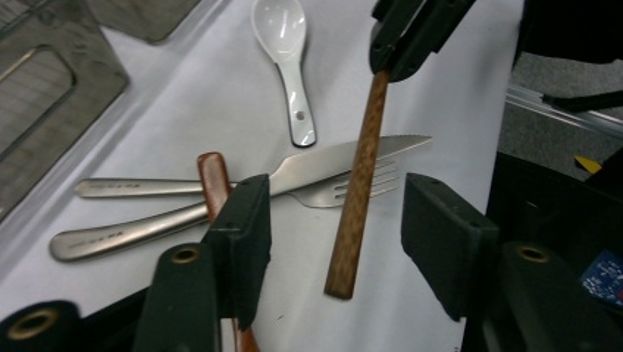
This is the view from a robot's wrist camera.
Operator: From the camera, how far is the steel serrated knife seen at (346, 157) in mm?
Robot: 200
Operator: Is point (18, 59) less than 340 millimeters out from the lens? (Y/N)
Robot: Y.
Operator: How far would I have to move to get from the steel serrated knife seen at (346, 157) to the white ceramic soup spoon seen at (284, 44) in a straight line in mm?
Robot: 109
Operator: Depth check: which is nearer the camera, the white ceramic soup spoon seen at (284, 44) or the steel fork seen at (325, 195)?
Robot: steel fork
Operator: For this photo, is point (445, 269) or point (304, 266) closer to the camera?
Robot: point (445, 269)
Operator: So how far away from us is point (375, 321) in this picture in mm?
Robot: 174
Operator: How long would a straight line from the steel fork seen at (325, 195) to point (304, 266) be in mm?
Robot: 45
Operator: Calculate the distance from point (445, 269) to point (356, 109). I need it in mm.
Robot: 174
